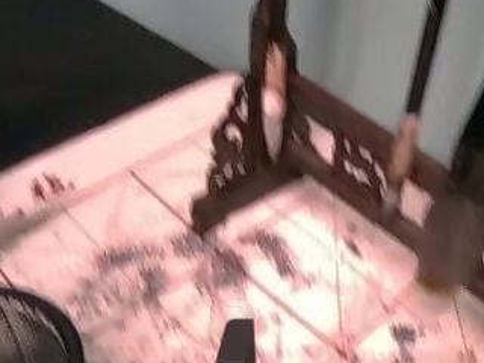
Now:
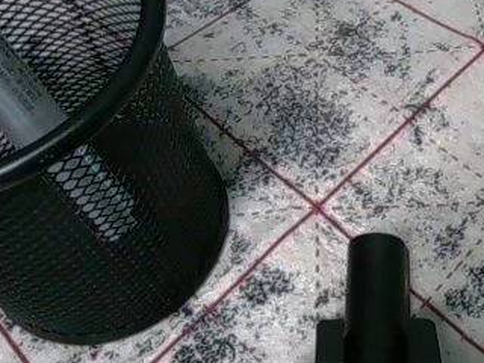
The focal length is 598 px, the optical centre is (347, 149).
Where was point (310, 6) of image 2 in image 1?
[208, 303]
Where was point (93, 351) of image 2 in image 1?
out of view
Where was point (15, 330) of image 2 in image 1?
out of view
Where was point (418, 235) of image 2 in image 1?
out of view
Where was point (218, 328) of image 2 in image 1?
out of view
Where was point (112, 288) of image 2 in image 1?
out of view
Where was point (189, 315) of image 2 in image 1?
out of view
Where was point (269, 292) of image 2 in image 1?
out of view
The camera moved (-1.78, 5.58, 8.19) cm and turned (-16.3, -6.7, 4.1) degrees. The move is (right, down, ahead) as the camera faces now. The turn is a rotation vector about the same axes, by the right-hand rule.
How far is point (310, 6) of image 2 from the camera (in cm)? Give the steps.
In image 1: (208, 303)
Lens distortion: small
Corrected for the turn = (208, 303) rotated by (16.3, 6.7, -4.1) degrees = (289, 135)
Parallax in y = 135 - 6 = 129 px
Pixels from centre = 135 - 149 = -14 px
Depth = (focal length * move down - pixels from centre * move ahead) / parallax = (598 * 5.58 - (-14) * 8.19) / 129 = (3336.84 - (-114.66)) / 129 = 3451.5 / 129 = 26.8 cm
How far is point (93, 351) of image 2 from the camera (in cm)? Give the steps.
In image 1: out of view, so can't triangulate
Estimated depth: about 18.5 cm
